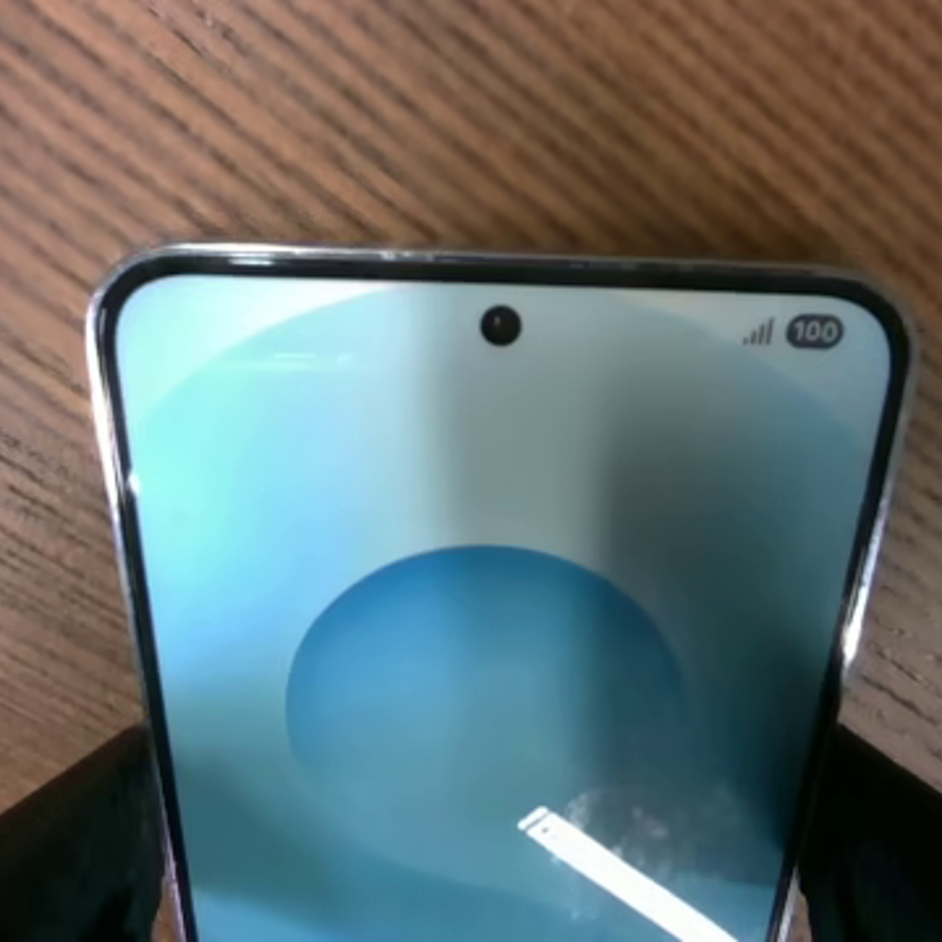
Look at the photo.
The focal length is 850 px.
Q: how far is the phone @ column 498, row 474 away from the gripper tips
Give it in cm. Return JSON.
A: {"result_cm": 3.9}
